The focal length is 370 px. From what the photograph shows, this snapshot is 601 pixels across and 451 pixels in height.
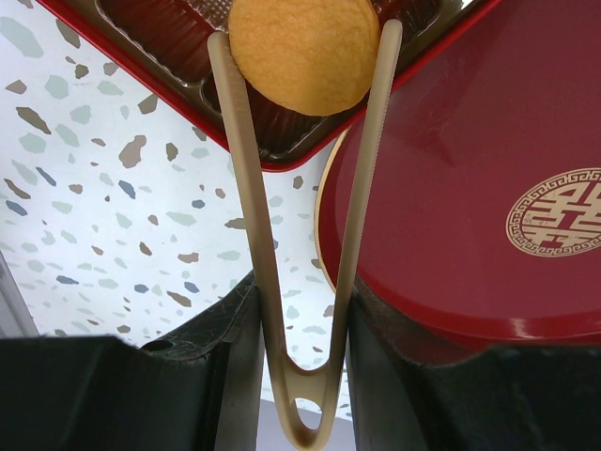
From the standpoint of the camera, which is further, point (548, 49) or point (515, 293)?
point (515, 293)

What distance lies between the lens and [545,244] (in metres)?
0.237

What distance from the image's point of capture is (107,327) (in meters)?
0.399

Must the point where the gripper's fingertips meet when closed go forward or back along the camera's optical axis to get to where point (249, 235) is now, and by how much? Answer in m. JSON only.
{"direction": "back", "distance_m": 0.034}

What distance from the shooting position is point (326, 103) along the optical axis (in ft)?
0.358

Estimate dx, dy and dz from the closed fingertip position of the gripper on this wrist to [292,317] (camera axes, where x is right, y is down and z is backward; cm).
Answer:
(-1.3, 6.0, -18.9)

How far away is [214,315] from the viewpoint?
3.76 inches

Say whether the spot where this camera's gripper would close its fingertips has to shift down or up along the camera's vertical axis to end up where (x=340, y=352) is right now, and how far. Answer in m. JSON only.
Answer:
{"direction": "down", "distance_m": 0.022}

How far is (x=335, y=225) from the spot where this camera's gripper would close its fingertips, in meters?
0.100

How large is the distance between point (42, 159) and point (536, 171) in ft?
1.001

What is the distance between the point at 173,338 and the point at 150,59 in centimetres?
10.7

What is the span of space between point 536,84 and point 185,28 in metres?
0.157

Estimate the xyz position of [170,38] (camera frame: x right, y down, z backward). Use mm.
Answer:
(-52, -73, -139)

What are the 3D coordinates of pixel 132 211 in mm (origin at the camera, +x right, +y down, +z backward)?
(-127, -14, -268)

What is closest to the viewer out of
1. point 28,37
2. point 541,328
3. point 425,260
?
point 28,37

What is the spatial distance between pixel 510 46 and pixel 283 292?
0.231m

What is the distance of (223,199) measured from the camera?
0.249 meters

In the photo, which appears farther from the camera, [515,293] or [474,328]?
[474,328]

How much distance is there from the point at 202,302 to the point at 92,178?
0.472 feet

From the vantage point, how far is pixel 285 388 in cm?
12.8

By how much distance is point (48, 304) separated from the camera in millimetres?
379

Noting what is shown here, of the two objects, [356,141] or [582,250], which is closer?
[356,141]

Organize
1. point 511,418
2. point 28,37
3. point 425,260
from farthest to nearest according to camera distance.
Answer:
point 425,260
point 28,37
point 511,418

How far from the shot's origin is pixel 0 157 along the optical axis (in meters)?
0.246

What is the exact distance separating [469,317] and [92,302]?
35.3cm

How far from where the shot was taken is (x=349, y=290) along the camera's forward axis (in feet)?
0.384

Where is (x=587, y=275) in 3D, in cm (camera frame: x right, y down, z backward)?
(19.3, 3.1, -25.2)
